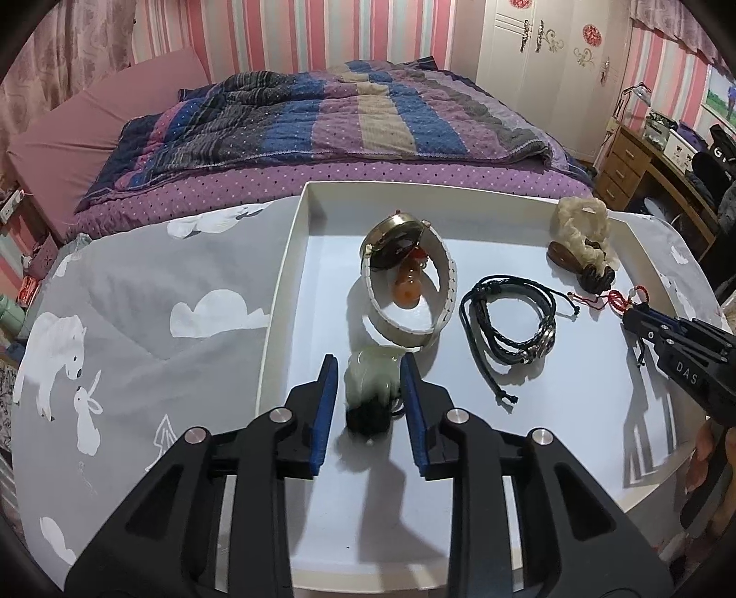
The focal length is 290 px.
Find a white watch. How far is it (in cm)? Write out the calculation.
Pixel: (392, 239)
Opposite edges: (397, 212), (422, 345)
Apparent span = √((422 - 397)² + (345 - 212)²) = 135 px
Physical span ≈ 7.7 cm
Distance from the camera = focal length · physical span / apparent span = 290 · 7.7 / 135 = 16.5 cm
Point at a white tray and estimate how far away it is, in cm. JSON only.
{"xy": [369, 526], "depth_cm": 10.2}
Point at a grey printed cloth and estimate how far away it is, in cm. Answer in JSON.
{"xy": [146, 339], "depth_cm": 15.2}
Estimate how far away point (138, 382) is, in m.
0.134
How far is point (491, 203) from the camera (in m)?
0.203
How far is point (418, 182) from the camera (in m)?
0.770
